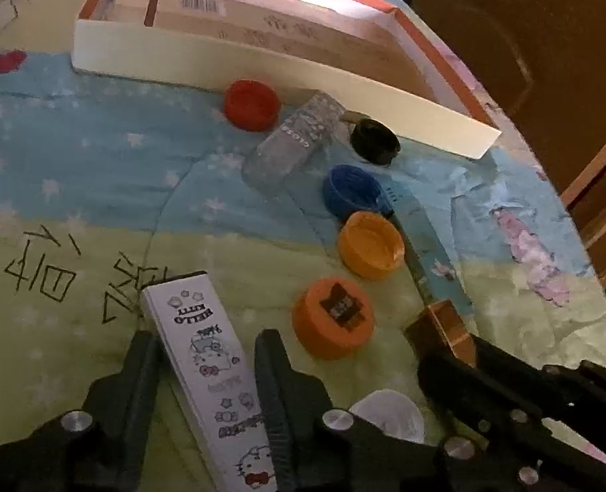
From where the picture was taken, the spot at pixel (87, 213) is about 13.9 cm away.
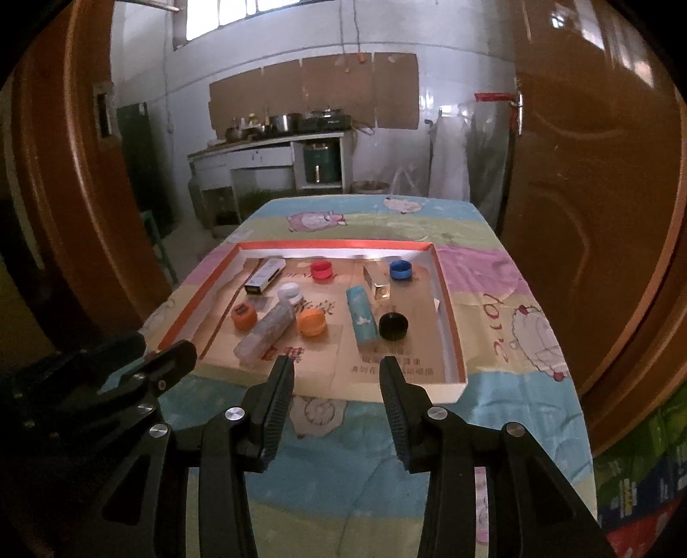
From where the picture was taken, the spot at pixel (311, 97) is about 168.0 cm away.
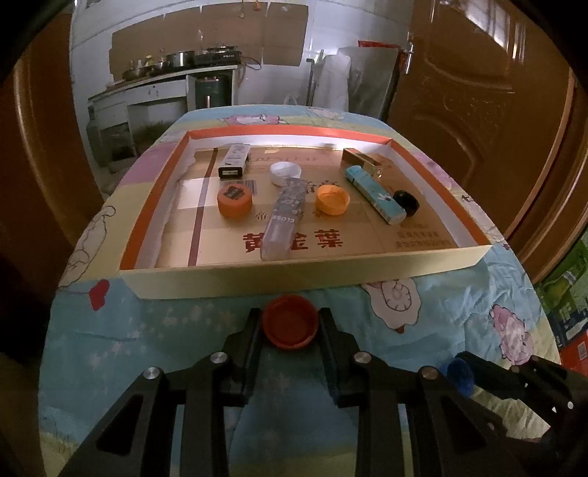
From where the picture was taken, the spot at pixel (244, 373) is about 7.4 cm away.
